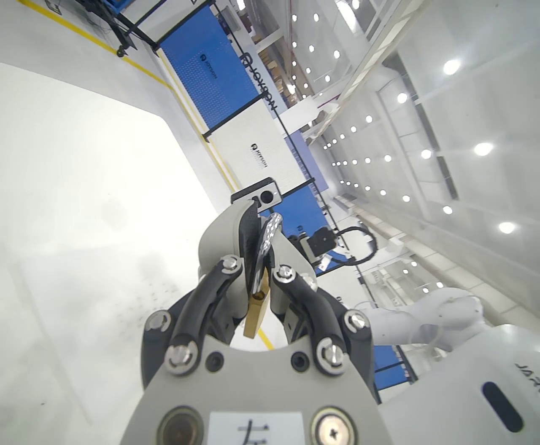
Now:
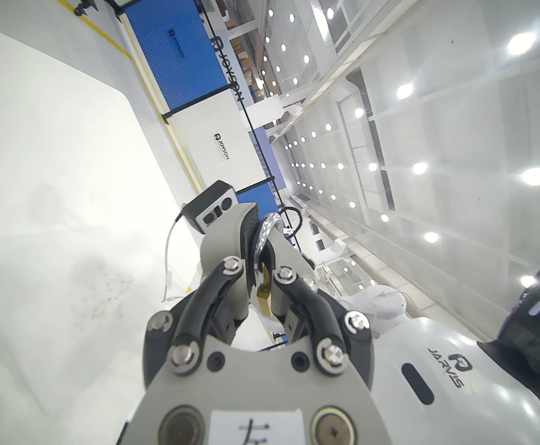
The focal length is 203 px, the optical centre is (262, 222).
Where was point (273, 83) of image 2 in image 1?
[305, 85]
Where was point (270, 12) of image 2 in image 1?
[293, 17]
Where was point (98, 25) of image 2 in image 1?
[139, 62]
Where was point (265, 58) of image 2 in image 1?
[294, 63]
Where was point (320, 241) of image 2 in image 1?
[373, 241]
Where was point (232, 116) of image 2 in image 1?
[267, 125]
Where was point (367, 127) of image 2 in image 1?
[414, 112]
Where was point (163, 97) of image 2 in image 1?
[201, 118]
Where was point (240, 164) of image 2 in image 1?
[279, 170]
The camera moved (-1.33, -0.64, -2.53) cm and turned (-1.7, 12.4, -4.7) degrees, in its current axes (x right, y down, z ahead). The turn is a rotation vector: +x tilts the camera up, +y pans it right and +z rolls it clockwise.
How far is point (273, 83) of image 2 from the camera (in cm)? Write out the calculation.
Same point in image 1: (305, 85)
Lens distortion: small
Corrected for the turn = (305, 85) rotated by (1.7, -12.4, 4.7) degrees = (272, 82)
Shift in x = 272 − 273 = -1 px, too small to triangulate
Estimated depth ≈ 757.3 cm
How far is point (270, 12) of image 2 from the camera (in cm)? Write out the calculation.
Same point in image 1: (293, 17)
Lens distortion: too large to triangulate
Estimated depth ≈ 613.3 cm
